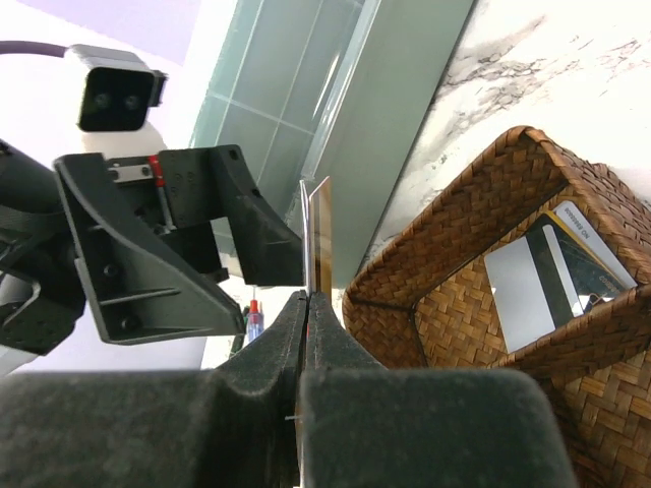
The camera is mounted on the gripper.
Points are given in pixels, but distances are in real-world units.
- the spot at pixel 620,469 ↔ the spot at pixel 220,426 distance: 9.8 inches
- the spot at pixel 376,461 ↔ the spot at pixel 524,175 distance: 10.1 inches
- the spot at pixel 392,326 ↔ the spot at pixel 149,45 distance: 33.0 inches
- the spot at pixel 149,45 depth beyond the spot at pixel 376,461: 32.2 inches
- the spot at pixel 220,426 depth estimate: 1.6 inches
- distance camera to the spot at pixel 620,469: 8.0 inches
